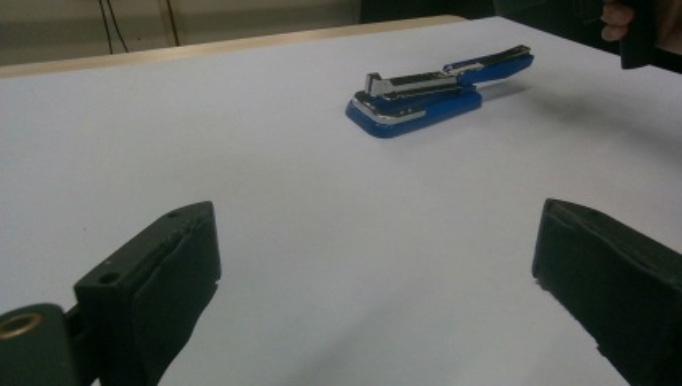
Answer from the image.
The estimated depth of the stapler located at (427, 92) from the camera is 30 cm.
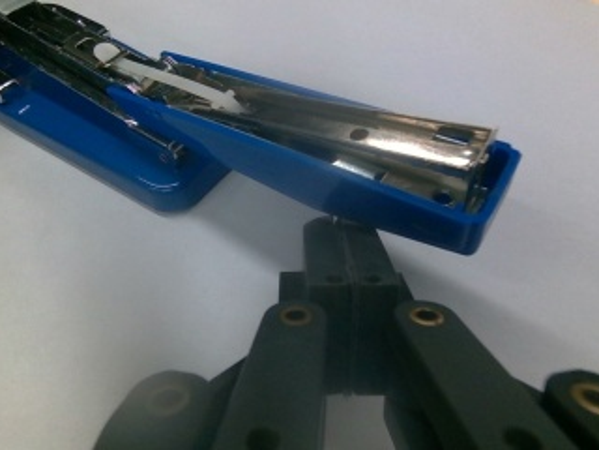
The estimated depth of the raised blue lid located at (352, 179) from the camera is 8 cm.
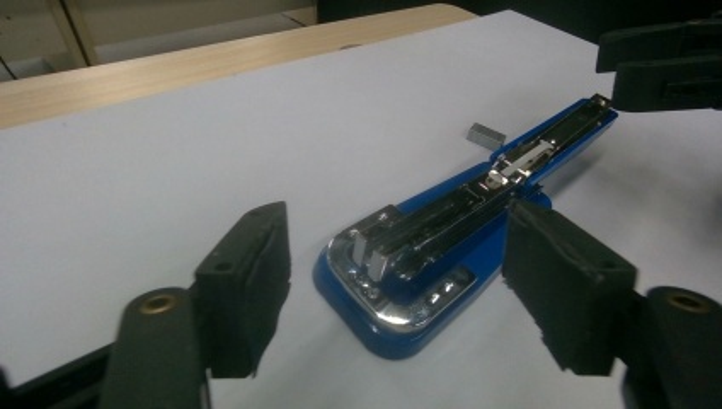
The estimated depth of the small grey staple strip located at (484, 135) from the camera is 25 cm.
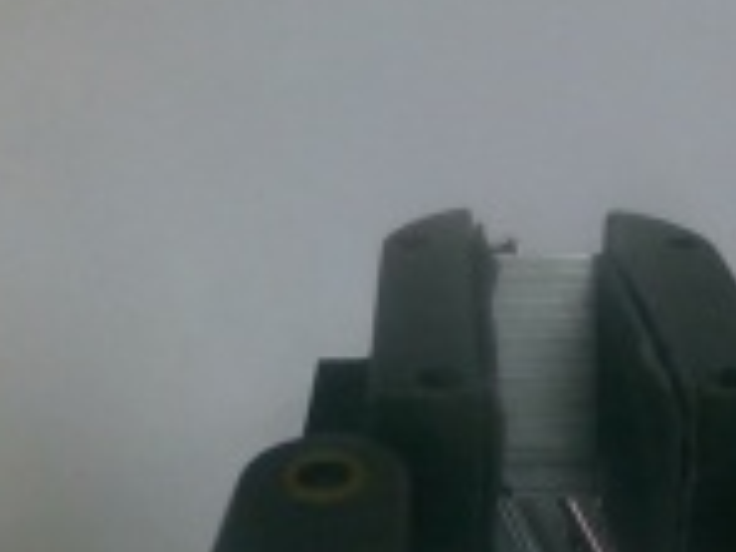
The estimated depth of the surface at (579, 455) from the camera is 10 cm.
